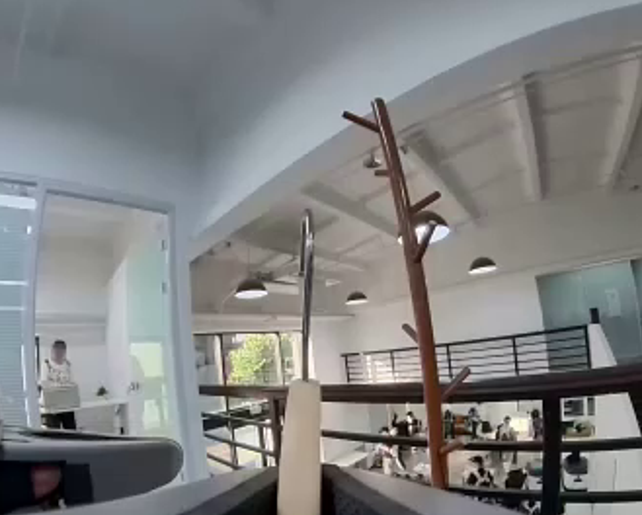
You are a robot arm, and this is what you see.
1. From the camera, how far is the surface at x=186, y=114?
2.61 m
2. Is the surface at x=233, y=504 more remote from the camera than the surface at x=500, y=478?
no
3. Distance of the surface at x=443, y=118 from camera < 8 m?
yes
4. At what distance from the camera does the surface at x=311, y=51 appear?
1.76 m
